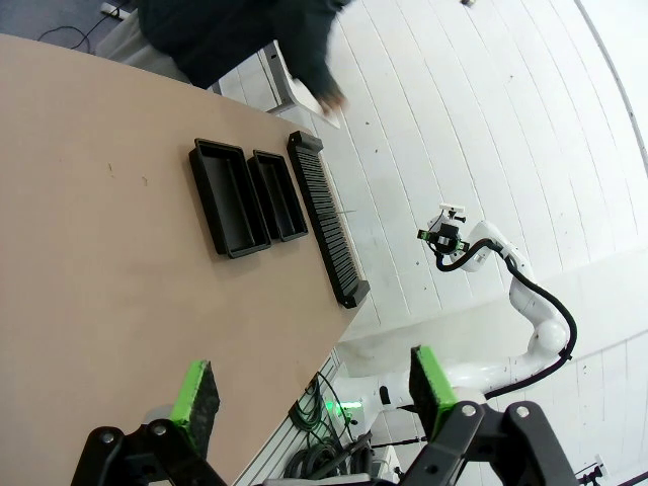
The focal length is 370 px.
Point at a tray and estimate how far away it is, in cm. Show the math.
Position in the image: (221, 174)
Edges: (211, 141), (246, 255)
Size in pixels = sqrt((246 - 211)^2 + (255 - 141)^2) = 119 px
Physical size ≈ 18.9 cm
Depth = focal length * physical size / size in pixels = 370 * 18.9 / 119 = 58.8 cm
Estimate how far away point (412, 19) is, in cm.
184.5
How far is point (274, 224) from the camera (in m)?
0.69
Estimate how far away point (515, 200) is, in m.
1.81
